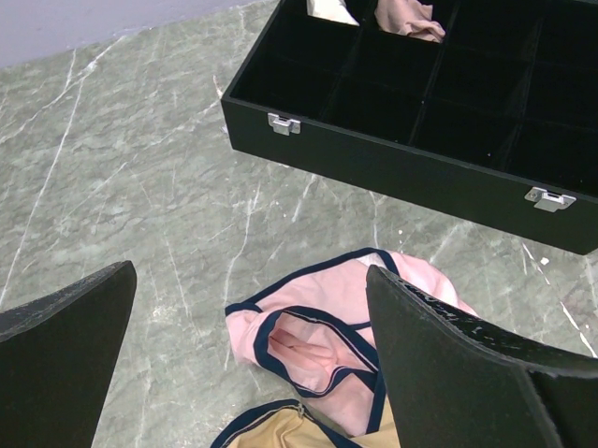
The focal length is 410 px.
> What's the approach-axis offset to the fabric at x=411, y=22 from the fingertips? Measure in cm. Leave out the unit.
35.8
> Should you shift left or right to be lined up with the fabric at x=411, y=22?
right
